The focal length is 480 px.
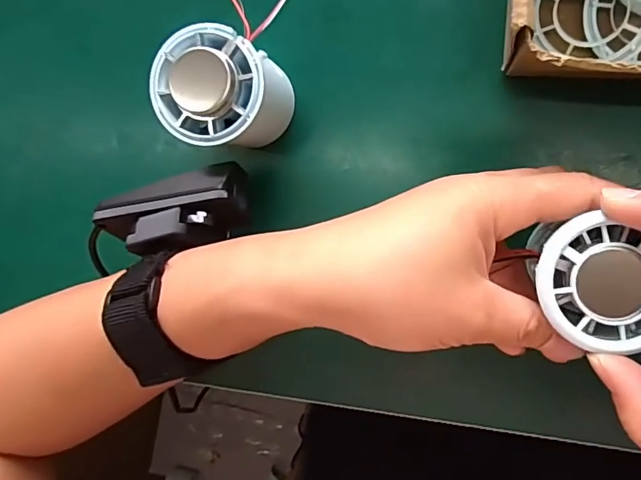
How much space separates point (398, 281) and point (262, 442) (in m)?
1.045

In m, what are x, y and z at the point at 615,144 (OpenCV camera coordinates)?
(0.150, -0.048, 0.226)

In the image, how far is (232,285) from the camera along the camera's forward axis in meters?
0.195

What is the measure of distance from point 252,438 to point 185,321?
1005 mm

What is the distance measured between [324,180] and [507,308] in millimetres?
135

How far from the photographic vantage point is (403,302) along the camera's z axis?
0.599 ft

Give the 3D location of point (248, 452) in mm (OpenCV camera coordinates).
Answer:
(-151, 461, 1128)

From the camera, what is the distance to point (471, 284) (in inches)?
7.18

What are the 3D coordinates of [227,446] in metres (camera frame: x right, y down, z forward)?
(-0.195, 0.444, 1.122)

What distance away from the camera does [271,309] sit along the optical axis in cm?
19.0

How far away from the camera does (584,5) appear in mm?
209

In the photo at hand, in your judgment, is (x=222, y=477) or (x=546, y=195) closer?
(x=546, y=195)

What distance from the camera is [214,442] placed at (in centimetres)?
112.3

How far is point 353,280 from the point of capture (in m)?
0.181

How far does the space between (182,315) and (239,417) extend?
98.5cm

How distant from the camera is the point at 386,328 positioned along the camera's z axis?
187 millimetres

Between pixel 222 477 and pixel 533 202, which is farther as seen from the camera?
pixel 222 477

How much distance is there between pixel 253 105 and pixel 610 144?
0.179 metres

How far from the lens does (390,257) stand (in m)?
0.181

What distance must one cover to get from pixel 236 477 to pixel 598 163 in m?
1.100
